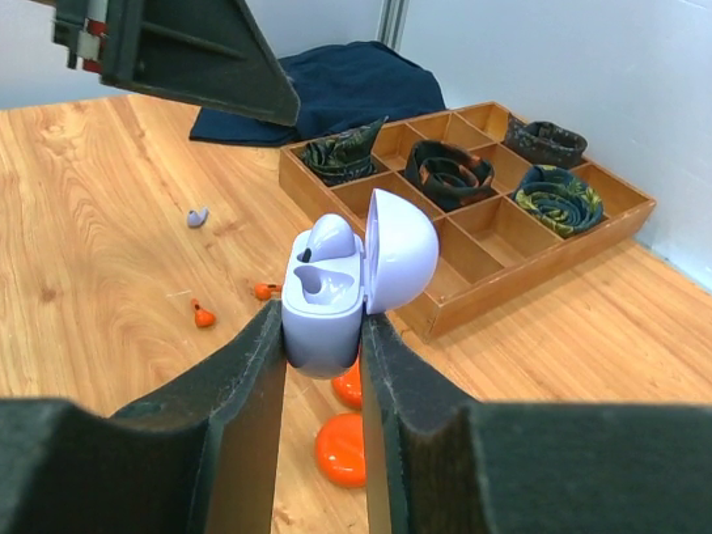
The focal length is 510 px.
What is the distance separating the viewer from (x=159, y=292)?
0.44 m

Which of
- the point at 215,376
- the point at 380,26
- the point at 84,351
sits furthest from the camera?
the point at 380,26

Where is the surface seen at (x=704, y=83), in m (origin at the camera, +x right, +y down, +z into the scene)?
(0.360, -0.190, 0.520)

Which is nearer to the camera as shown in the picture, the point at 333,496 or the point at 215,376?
the point at 215,376

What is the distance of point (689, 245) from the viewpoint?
1.919 ft

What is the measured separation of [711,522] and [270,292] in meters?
0.43

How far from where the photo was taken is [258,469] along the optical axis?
98 millimetres

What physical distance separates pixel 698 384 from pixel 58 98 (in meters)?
0.80

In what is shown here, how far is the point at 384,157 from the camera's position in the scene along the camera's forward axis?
64.3 cm

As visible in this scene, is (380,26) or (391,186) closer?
(391,186)

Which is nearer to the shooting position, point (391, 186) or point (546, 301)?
point (546, 301)

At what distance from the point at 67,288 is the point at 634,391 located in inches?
19.20

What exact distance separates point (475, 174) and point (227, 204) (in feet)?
0.88

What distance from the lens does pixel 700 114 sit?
1.749ft

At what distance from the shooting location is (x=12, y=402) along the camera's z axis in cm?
3.4

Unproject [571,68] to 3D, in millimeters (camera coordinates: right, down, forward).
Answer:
(272, -251, 636)

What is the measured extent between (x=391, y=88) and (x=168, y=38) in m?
0.59

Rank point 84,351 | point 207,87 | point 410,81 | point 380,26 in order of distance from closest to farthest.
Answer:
1. point 207,87
2. point 84,351
3. point 410,81
4. point 380,26

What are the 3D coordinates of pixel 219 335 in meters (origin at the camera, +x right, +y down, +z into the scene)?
(-0.111, 0.055, 0.413)

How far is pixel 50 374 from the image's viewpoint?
36.4cm

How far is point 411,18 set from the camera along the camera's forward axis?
845 millimetres

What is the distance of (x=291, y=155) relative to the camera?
53.7 centimetres

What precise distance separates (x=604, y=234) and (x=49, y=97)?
0.70 m
